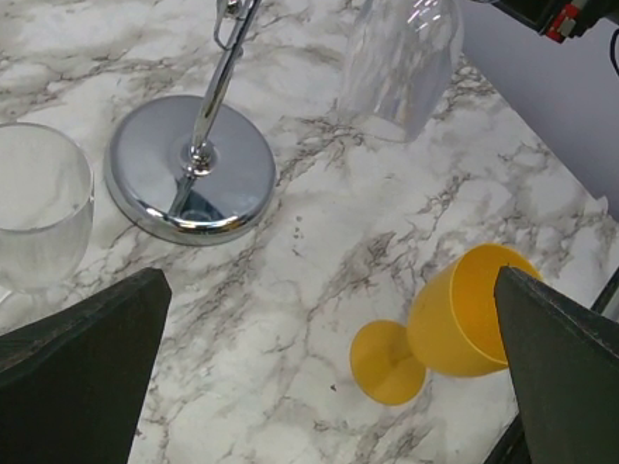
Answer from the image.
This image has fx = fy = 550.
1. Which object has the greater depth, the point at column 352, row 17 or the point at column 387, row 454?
The point at column 352, row 17.
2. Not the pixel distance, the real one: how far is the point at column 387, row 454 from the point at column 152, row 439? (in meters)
Approximately 0.185 m.
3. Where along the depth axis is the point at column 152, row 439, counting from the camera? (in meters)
Approximately 0.402 m.
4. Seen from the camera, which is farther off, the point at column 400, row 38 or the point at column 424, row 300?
The point at column 424, row 300.
